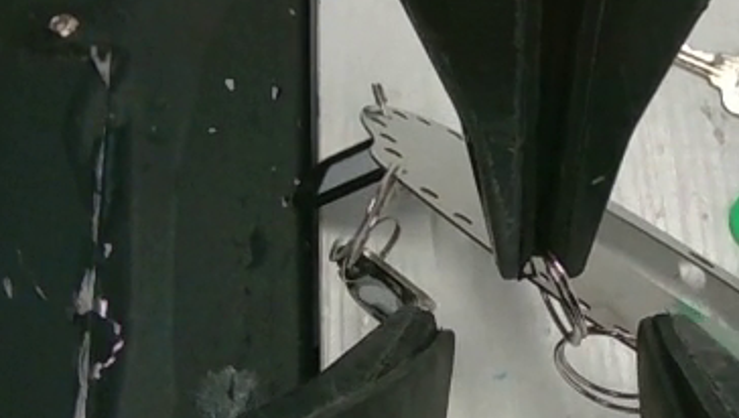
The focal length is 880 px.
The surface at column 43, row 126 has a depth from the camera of 30 centimeters.
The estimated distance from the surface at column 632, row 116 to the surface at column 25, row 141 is 23 centimeters.
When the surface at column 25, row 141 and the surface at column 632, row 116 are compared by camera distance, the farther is the surface at column 25, row 141.
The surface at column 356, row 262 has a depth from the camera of 27 centimeters.
